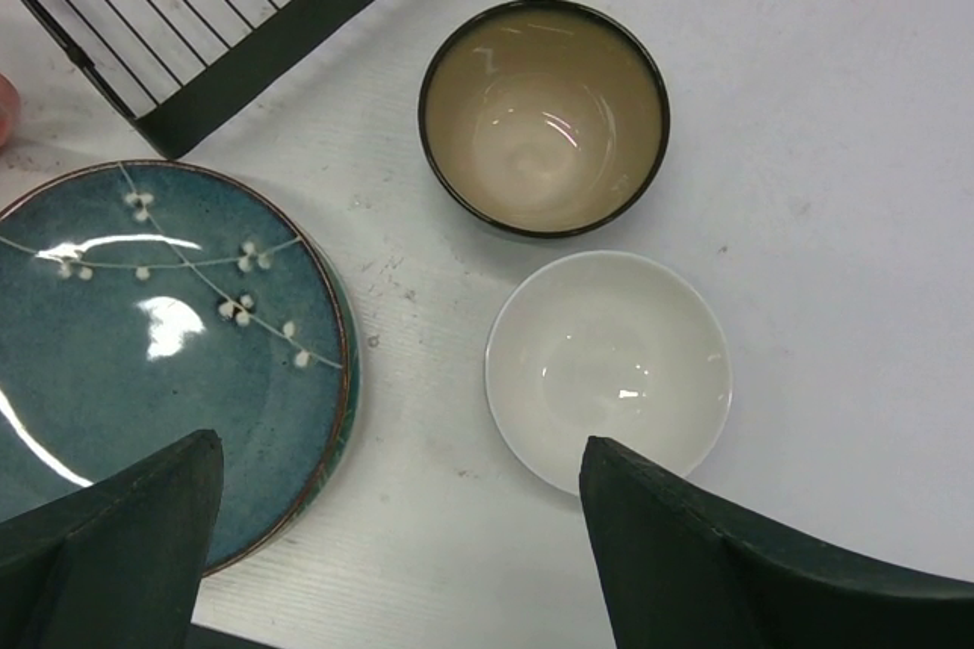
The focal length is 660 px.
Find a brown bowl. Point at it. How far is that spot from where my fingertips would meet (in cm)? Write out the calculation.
Where the fingertips would meet: at (399, 442), depth: about 14.9 cm
Brown bowl: at (543, 112), depth: about 36.5 cm
Ahead = object depth - fingertip depth = 36.5 - 14.9 = 21.6 cm
Right of the fingertips: about 7.6 cm
Down from the fingertips: about -15.7 cm
Straight-line distance = sqrt(ahead^2 + right^2 + down^2) = sqrt(21.6^2 + 7.6^2 + (-15.7)^2) = 27.8 cm
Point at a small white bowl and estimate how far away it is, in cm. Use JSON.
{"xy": [607, 356], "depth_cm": 35.4}
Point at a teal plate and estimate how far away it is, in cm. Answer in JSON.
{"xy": [138, 321], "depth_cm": 34.0}
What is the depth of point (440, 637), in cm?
35.7
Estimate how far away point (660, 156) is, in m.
0.317
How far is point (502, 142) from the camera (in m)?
0.372
